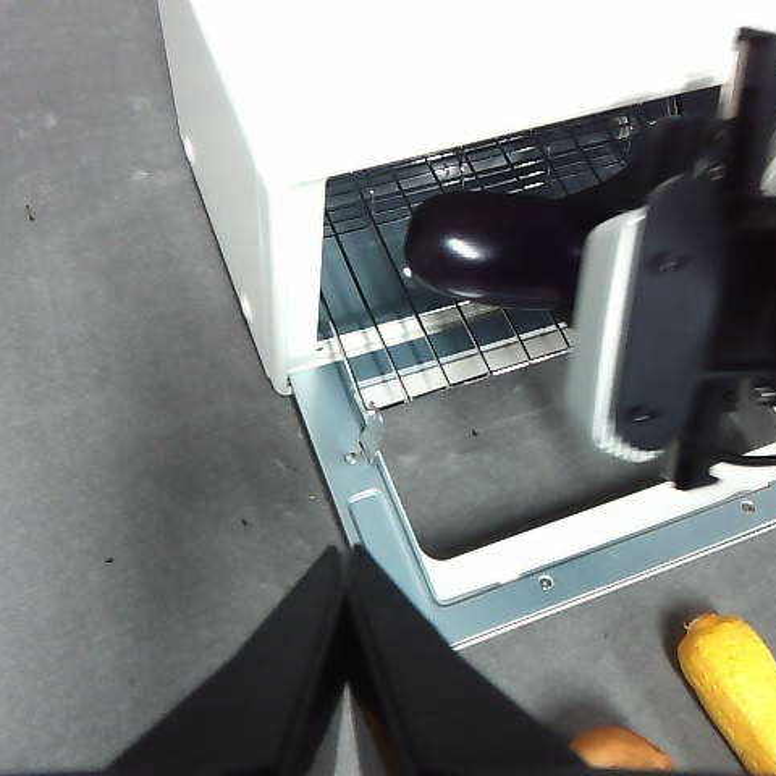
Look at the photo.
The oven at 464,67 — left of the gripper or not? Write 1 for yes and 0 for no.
0

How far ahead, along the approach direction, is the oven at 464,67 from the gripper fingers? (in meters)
~0.209 m.

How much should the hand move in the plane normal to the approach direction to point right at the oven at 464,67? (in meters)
0.045 m right; 0.088 m up.

